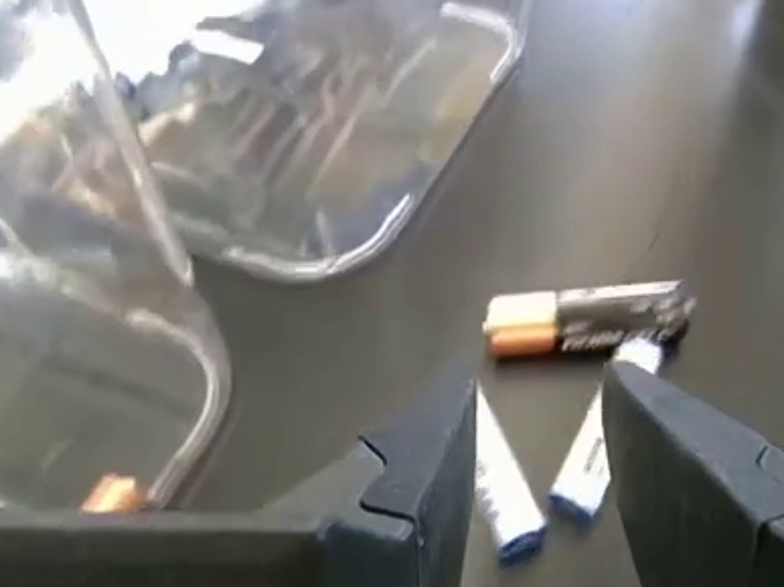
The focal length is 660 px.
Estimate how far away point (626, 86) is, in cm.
23.4
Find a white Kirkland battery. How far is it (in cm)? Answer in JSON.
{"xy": [580, 486], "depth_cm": 13.8}
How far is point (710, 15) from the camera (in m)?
0.261
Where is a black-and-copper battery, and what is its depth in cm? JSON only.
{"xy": [580, 320], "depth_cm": 16.3}
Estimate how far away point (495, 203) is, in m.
0.200
